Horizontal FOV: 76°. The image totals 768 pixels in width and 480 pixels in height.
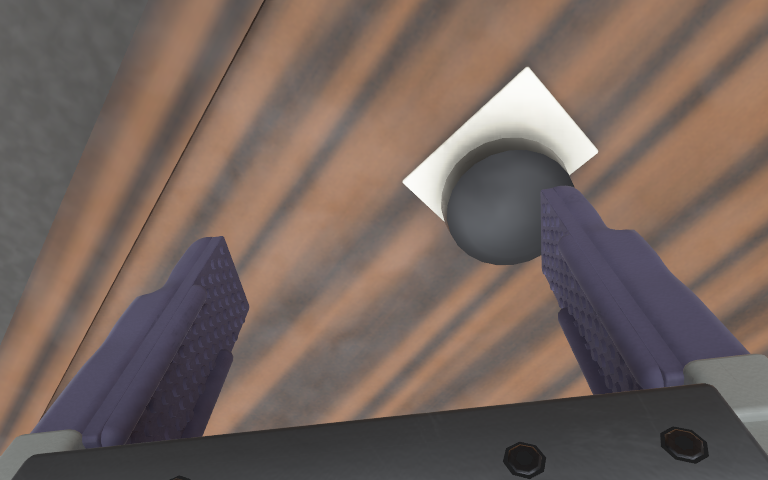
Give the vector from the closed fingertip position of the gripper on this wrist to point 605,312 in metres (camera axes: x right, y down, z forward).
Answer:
(0.042, 0.010, -0.059)

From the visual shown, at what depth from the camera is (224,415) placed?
0.426 metres

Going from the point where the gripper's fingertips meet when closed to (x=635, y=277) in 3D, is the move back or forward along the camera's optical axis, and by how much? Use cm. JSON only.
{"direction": "back", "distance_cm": 5.5}

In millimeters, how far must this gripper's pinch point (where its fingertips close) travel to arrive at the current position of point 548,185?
157

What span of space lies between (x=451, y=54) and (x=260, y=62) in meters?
0.109

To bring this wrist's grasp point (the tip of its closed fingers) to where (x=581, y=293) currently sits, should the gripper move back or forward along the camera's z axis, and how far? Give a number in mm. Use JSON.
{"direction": "back", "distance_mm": 38}

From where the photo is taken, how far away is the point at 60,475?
0.067 meters

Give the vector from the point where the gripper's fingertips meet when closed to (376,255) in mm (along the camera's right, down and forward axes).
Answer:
(-6, 7, 191)

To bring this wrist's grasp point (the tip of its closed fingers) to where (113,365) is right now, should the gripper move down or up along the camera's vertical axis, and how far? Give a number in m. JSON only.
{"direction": "down", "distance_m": 0.022}

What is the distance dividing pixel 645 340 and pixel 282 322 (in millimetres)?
319

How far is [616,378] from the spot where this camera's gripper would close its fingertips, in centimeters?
7.6

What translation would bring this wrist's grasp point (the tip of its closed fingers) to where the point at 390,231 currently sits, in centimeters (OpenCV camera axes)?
(0.4, -1.0, 18.2)

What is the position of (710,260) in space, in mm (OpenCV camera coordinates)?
(227, 14, 344)

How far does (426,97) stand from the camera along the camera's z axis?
11.45 inches

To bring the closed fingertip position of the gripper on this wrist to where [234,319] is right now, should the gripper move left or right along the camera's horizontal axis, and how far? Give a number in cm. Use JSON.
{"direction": "left", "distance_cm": 4.6}

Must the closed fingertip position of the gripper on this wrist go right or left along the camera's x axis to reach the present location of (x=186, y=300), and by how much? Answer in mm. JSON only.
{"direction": "left", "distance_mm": 49}

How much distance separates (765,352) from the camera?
0.384m

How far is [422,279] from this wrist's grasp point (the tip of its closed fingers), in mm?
204

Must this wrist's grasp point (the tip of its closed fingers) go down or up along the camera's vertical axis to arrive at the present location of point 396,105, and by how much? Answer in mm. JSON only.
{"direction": "up", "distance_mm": 84}

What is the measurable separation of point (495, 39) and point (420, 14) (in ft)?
0.145
